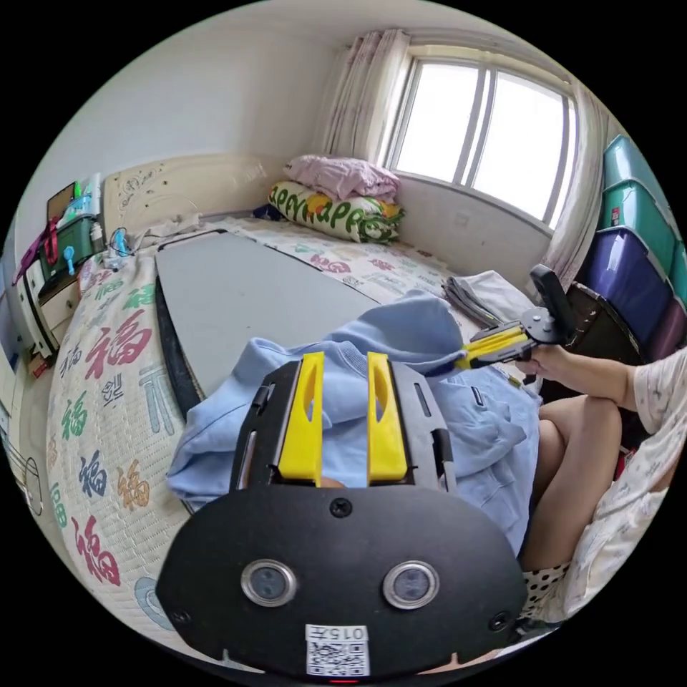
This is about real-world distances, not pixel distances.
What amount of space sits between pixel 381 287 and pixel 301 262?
36.6cm

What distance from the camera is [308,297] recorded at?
60.4cm

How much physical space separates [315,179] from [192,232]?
1084 millimetres

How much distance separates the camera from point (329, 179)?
1211 mm

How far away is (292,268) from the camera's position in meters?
0.748

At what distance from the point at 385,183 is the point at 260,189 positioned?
140.3cm

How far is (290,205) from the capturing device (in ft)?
4.946

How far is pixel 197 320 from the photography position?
17.20 inches

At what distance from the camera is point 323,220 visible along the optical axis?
1.378 metres

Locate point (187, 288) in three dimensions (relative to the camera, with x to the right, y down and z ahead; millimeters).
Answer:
(-551, -211, 539)

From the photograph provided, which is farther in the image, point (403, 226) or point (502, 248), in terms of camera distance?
point (403, 226)

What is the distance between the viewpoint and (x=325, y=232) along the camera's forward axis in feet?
4.768

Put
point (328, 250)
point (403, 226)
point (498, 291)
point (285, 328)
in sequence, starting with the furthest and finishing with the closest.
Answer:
point (403, 226) > point (328, 250) > point (498, 291) > point (285, 328)

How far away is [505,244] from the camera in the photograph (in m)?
1.177

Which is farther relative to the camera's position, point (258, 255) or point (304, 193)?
point (304, 193)

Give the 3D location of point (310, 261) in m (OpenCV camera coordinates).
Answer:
(-0.178, -0.415, 0.876)

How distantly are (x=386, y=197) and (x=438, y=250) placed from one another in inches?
26.33

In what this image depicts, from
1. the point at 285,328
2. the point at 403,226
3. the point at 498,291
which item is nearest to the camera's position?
the point at 285,328

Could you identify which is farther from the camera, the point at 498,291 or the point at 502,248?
the point at 502,248

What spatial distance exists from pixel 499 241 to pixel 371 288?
1.371 meters

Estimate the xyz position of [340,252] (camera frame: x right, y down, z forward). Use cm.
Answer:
(-4.4, -58.8, 111.9)

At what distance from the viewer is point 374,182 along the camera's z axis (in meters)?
1.232

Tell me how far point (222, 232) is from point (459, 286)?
1.552 meters
